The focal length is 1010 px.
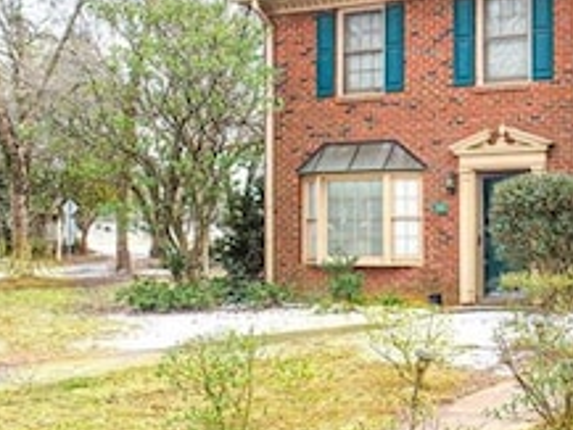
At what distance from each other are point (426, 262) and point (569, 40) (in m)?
3.91

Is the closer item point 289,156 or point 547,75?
point 547,75

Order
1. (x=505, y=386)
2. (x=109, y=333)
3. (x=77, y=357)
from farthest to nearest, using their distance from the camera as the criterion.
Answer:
(x=109, y=333) → (x=77, y=357) → (x=505, y=386)

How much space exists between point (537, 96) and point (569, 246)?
2.76 meters

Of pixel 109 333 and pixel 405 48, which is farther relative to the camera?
pixel 405 48

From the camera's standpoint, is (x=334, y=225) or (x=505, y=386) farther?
(x=334, y=225)

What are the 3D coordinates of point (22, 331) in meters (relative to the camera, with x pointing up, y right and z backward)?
(-1.35, -2.96, -12.55)

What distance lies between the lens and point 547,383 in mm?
5031

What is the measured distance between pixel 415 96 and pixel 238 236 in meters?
4.11

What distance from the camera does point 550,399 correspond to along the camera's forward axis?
536cm

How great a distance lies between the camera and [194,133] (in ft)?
50.2

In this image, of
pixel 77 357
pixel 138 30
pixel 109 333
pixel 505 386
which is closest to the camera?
pixel 505 386

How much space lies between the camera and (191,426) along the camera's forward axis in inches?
221

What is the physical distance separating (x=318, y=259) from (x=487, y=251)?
290 cm

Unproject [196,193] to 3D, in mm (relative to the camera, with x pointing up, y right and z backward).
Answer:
(304, -1251, -15455)

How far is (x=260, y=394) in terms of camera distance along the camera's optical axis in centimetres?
710

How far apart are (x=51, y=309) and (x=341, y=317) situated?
4.68 meters

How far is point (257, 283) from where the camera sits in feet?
53.1

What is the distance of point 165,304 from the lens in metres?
15.0

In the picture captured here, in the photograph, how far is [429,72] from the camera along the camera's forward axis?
49.8 feet

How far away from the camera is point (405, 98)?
15447 millimetres

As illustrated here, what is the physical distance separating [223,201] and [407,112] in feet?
11.3

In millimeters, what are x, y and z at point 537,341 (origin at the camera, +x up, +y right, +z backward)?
(-671, 1316, -5214)
